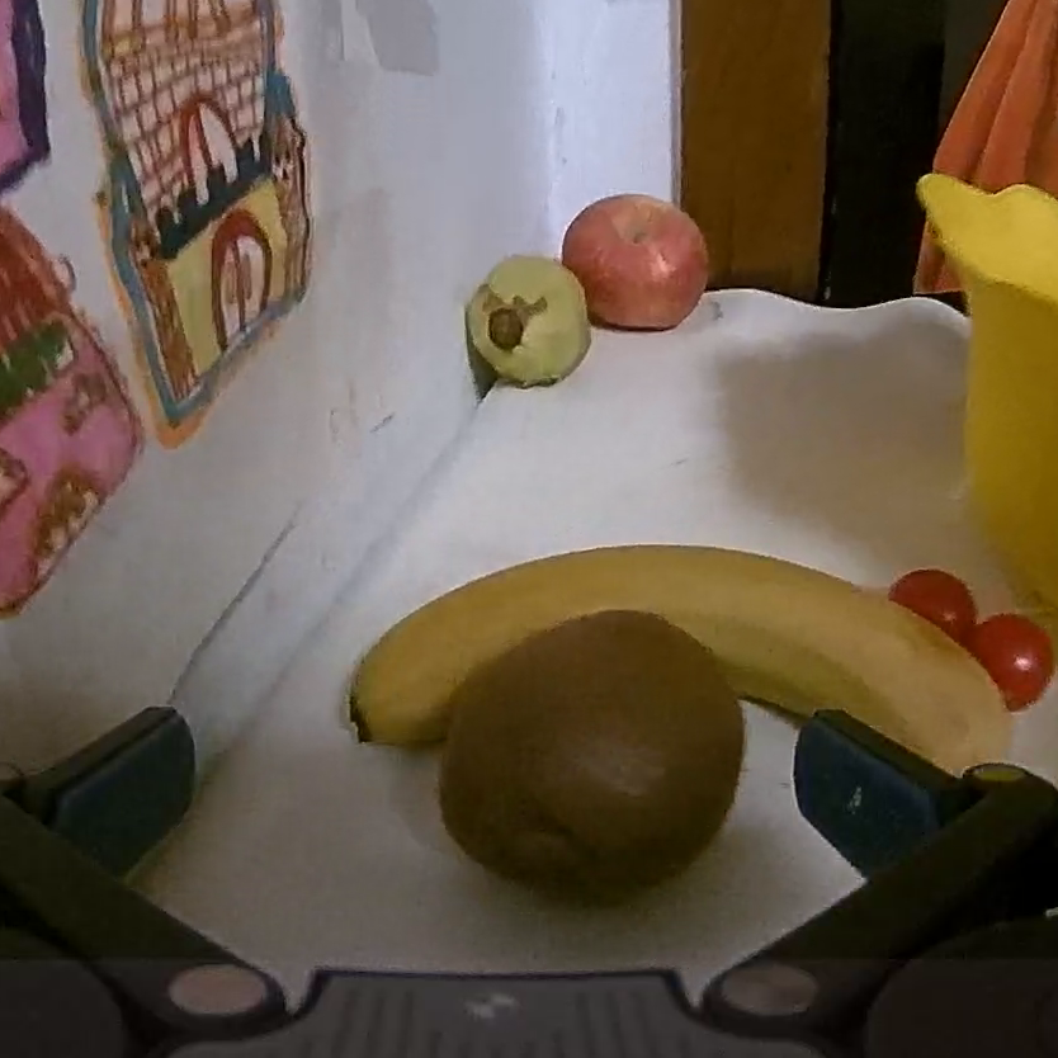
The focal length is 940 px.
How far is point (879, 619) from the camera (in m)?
0.21
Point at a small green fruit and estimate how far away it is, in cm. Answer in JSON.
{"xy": [524, 321], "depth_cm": 36.0}
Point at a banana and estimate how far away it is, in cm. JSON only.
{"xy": [799, 637], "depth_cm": 20.5}
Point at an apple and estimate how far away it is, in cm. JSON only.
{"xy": [637, 259], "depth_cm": 40.7}
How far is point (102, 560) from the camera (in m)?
0.15
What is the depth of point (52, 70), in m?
0.13
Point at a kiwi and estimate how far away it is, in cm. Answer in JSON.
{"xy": [595, 746], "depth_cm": 16.0}
